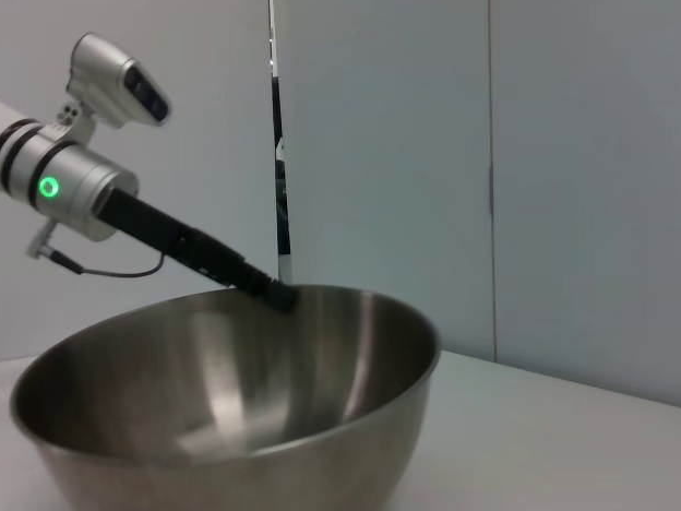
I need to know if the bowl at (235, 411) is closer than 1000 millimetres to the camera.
yep
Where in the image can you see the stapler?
not in view
